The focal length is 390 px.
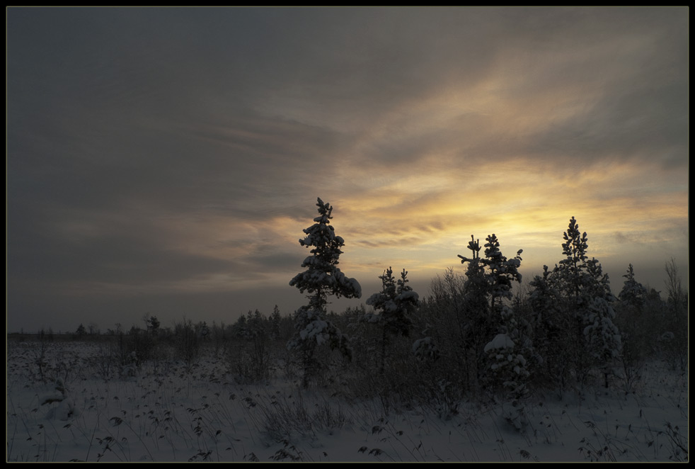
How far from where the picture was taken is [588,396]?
54.7ft

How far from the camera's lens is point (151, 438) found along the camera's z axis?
449 inches

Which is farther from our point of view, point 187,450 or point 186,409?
point 186,409

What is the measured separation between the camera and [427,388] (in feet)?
48.2

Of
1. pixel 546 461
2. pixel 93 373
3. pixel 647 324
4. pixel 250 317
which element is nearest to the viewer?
pixel 546 461

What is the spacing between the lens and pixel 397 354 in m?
20.4

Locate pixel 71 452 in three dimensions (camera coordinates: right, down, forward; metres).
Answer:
(-7.17, 5.66, 10.10)

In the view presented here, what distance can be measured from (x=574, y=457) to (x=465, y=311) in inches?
325

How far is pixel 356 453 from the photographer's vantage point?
962 centimetres

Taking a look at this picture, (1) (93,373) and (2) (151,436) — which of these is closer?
(2) (151,436)

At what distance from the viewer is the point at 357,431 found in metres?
11.8

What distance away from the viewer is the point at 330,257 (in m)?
21.5

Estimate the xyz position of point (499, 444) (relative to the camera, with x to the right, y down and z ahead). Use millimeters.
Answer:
(3941, 5448, 10078)

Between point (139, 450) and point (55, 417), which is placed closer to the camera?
point (139, 450)

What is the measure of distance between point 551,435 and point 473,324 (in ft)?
20.7

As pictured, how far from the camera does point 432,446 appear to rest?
10.0 meters

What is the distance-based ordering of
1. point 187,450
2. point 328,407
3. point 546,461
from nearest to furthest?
point 546,461 < point 187,450 < point 328,407

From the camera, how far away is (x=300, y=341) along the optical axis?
67.4 feet

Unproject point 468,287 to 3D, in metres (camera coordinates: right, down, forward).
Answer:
(5.33, 2.33, 17.16)

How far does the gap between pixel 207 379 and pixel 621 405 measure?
21775 mm

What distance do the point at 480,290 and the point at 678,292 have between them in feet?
82.9

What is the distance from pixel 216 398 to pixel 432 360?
33.8 feet

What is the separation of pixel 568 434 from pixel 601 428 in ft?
4.75
